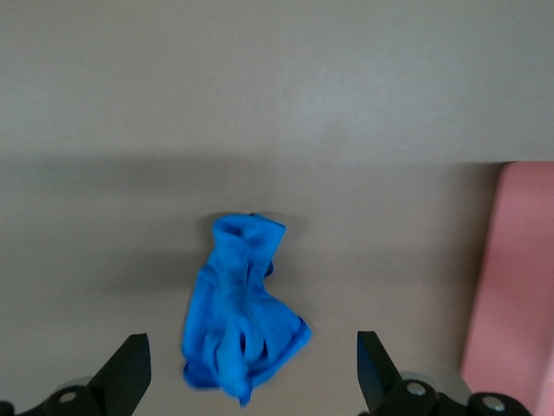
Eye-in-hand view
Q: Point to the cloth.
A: (243, 305)
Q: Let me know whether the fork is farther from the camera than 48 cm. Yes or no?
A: no fork in this image
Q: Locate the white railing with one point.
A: not in this picture
